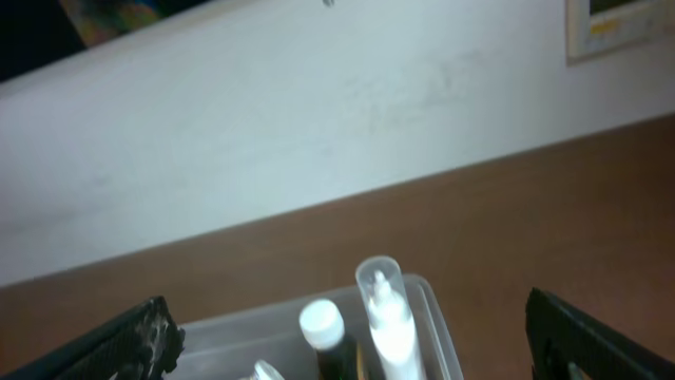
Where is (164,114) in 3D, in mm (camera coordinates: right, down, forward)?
(-312, -136, 623)

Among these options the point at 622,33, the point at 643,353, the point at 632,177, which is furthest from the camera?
the point at 622,33

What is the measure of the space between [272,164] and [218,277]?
22.7cm

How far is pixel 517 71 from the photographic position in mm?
568

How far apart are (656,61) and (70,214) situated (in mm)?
1130

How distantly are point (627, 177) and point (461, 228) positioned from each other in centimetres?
23.5

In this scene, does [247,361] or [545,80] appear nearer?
[247,361]

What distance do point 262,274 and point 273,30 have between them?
393 millimetres

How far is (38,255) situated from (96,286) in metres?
0.242

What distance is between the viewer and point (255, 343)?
316 millimetres

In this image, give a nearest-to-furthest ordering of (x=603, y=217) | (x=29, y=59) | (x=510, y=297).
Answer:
(x=510, y=297) < (x=603, y=217) < (x=29, y=59)

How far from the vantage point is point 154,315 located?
0.083m

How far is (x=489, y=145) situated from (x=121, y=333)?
0.655 m

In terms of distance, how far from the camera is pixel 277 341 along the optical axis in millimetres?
314

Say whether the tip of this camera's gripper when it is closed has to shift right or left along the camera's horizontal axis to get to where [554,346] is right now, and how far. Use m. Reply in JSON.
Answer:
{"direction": "right", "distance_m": 0.052}

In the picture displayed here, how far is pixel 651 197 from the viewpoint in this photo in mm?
418

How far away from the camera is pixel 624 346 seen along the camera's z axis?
2.54 inches

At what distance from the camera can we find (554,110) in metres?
0.593

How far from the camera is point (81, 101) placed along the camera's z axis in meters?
0.617

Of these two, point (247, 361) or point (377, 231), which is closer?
point (247, 361)

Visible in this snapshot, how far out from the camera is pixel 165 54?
578 mm

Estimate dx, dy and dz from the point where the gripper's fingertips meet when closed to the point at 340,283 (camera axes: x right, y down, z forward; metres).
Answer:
(0.008, 0.091, 0.360)

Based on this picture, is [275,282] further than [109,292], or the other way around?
[109,292]

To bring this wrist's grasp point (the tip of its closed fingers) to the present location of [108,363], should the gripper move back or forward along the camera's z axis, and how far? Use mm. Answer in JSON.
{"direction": "back", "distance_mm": 27}

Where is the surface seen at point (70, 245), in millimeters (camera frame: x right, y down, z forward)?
(-589, 126, 755)

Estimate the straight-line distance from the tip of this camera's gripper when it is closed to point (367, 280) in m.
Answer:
0.135

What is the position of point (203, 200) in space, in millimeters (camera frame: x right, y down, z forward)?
(-268, 23, 696)
